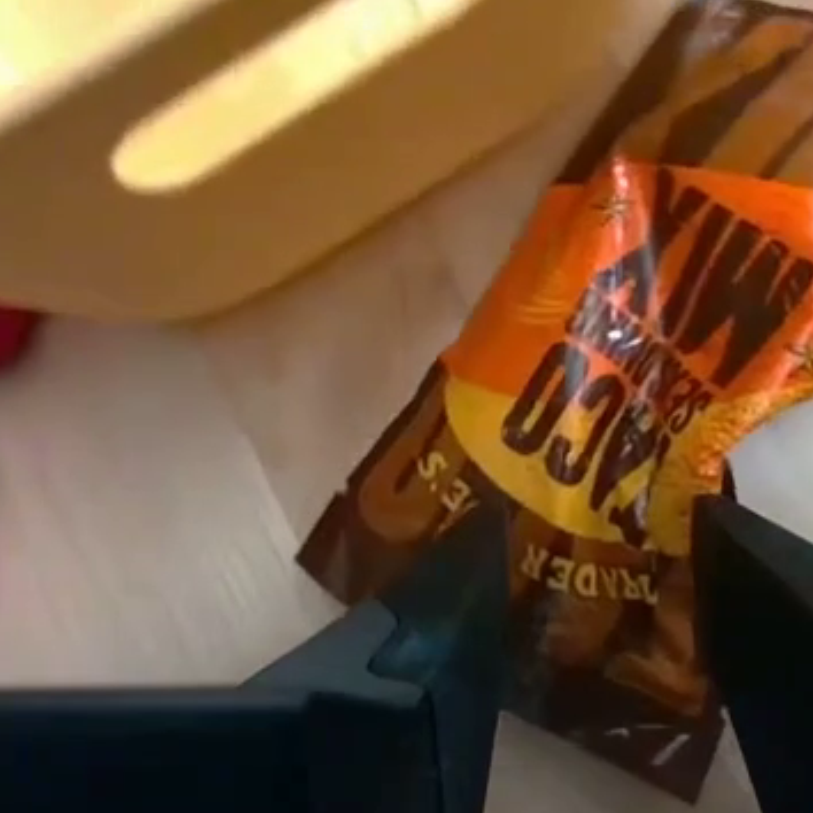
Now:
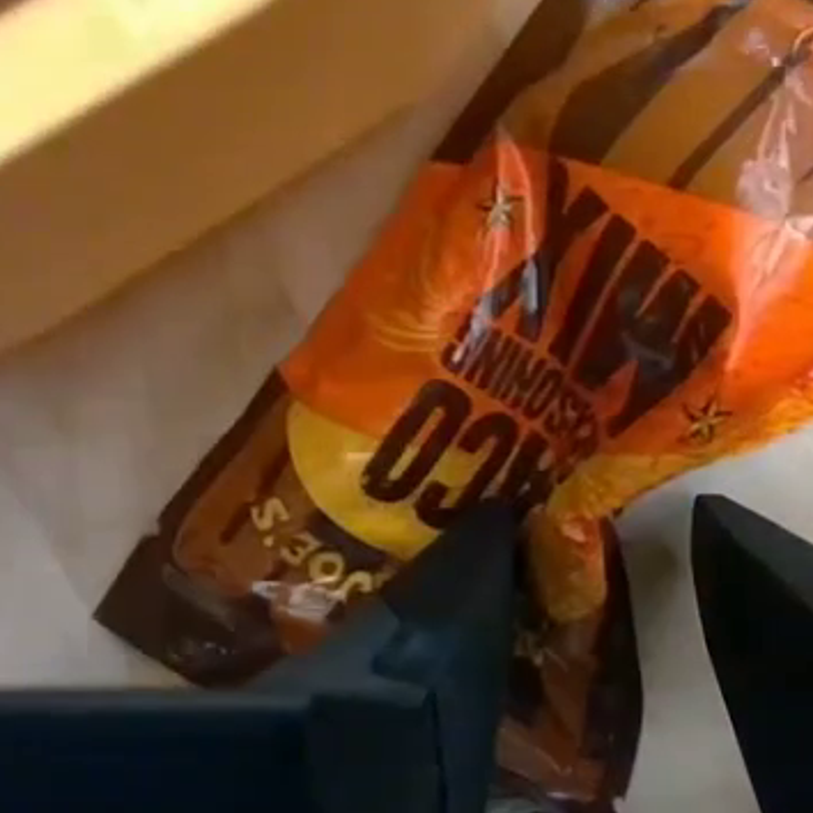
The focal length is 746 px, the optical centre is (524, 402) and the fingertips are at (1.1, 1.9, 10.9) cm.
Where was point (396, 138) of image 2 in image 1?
[535, 149]
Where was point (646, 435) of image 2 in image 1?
[758, 374]
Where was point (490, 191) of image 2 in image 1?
[606, 198]
